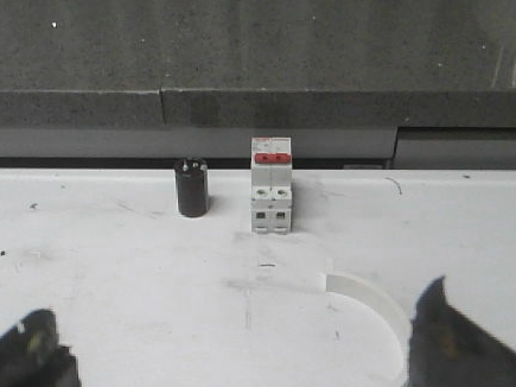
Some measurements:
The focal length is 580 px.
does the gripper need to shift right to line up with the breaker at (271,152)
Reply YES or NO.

YES

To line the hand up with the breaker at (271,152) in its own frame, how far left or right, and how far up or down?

Right by 3.3 centimeters; down by 7.8 centimeters

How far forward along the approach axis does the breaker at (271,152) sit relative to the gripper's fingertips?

Approx. 38.3 centimeters

